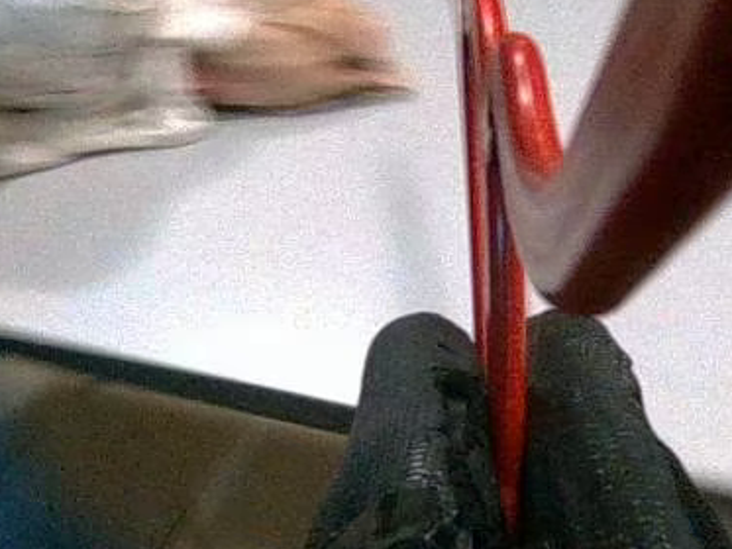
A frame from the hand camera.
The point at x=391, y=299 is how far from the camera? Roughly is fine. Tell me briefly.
30cm, roughly.
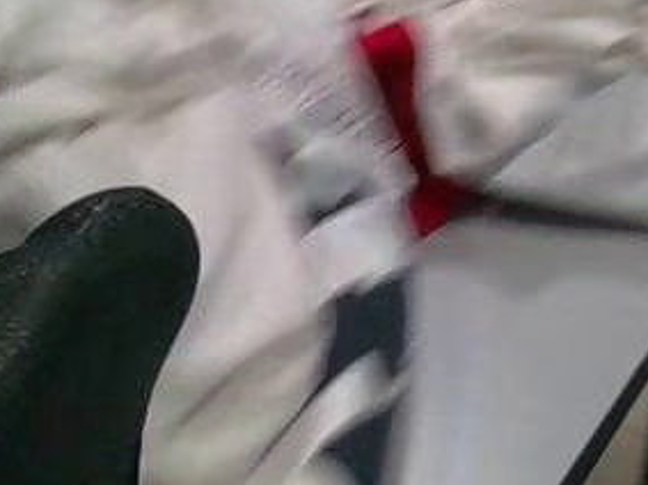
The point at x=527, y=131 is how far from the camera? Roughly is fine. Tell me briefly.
36cm, roughly.
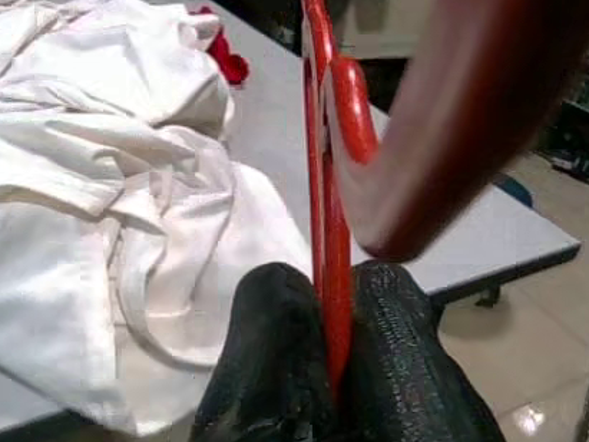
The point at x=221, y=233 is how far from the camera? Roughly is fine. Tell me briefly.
28cm, roughly.
